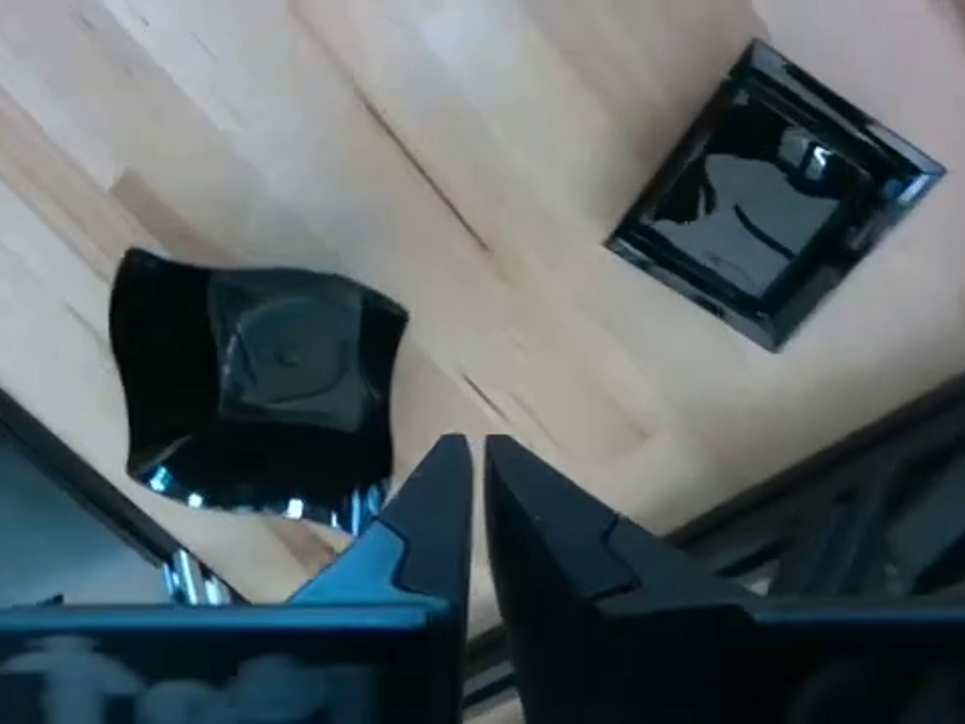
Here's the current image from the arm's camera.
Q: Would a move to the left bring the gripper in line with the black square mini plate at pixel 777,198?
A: no
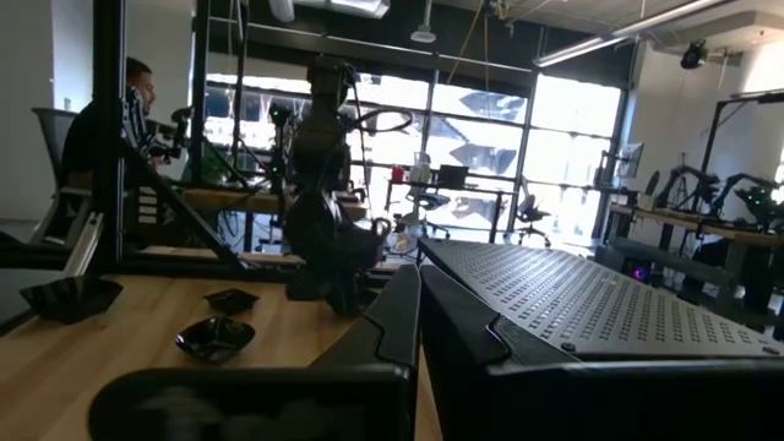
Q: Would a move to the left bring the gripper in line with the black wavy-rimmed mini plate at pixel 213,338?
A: yes
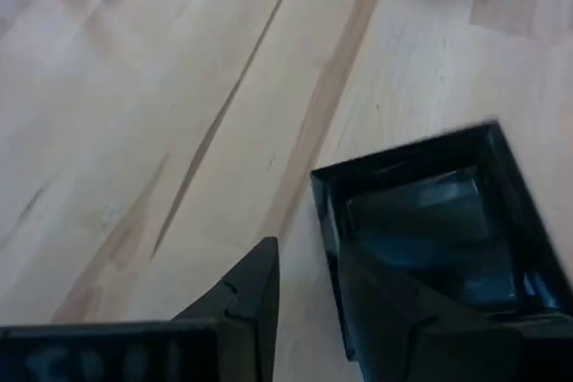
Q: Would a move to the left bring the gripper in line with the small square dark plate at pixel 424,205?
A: no
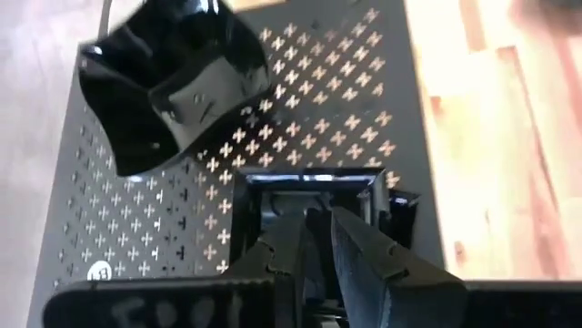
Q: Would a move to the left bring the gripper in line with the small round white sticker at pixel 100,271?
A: yes
